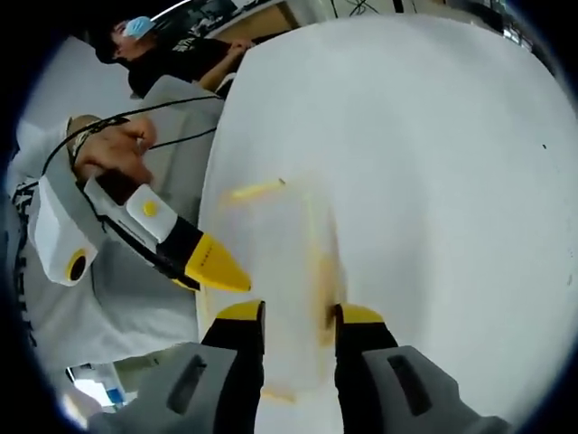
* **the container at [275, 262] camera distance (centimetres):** 21.5
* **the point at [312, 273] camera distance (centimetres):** 19.4
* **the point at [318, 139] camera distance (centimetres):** 22.5
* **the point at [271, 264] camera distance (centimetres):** 21.6
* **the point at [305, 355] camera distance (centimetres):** 17.5
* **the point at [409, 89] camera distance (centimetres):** 18.6
